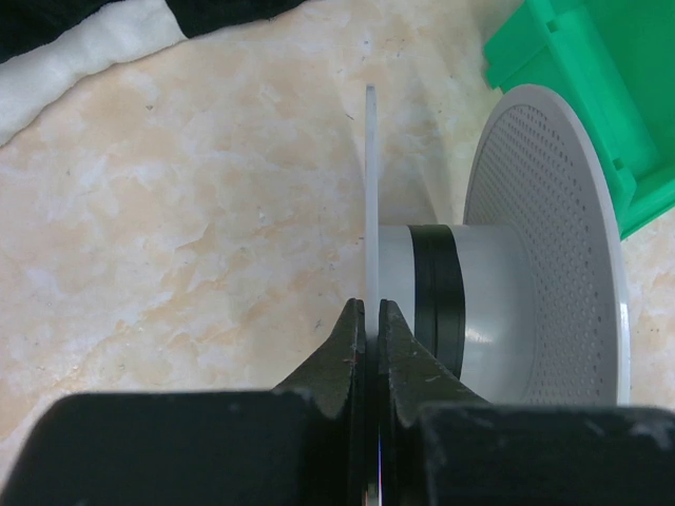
As for the surface at (492, 175) and the surface at (186, 270), the farther away is the surface at (186, 270).
As for the surface at (459, 81) and the surface at (314, 429), the farther away is the surface at (459, 81).
As for the surface at (459, 209) and the surface at (504, 235), the farther away is the surface at (459, 209).
The Euclidean distance from the surface at (459, 81) to the surface at (314, 429) measures 332 mm.
The surface at (248, 179) sits 306 mm from the camera.
